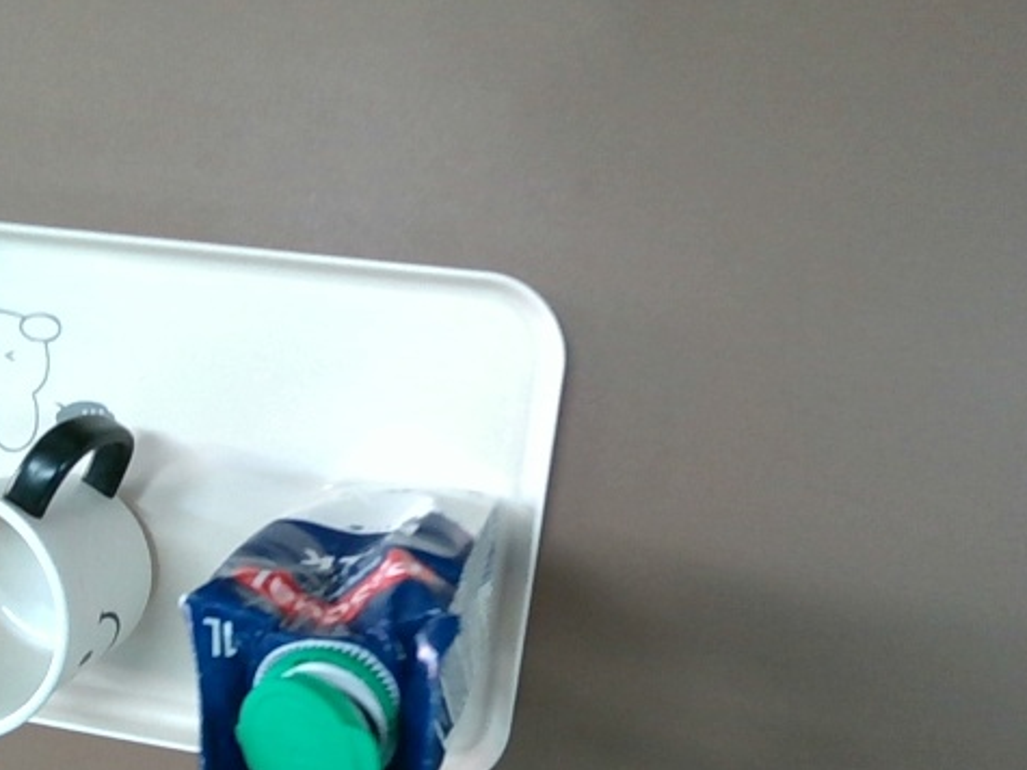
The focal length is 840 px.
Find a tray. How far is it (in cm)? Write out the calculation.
Position in the image: (271, 377)
Edge pixels: (158, 744), (220, 248)
Apparent size = sqrt((220 - 158)^2 + (744 - 248)^2) = 500 px
True size ≈ 22.4 cm
Depth = focal length * true size / apparent size = 840 * 22.4 / 500 = 37.6 cm
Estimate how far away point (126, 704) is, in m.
0.387
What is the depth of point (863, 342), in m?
0.325
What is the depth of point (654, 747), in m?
0.358
